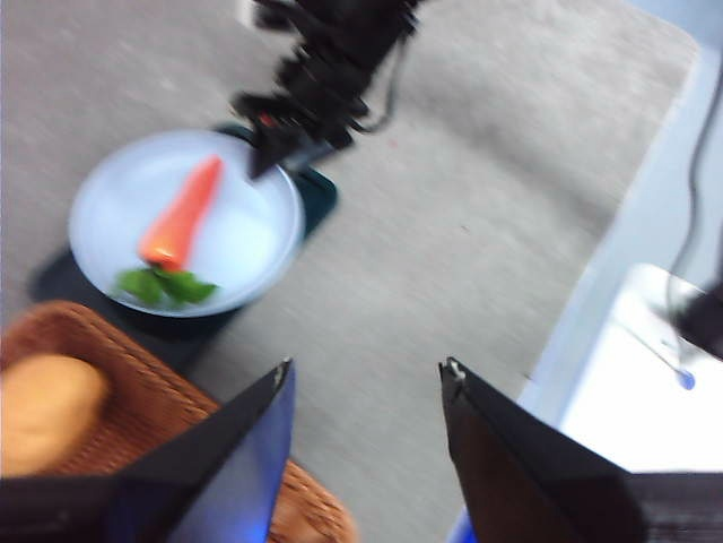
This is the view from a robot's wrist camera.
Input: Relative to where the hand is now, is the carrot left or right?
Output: left
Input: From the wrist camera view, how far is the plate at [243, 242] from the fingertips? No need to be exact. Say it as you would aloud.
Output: thirty-nine centimetres
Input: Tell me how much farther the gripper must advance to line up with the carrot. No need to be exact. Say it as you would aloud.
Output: thirty-six centimetres
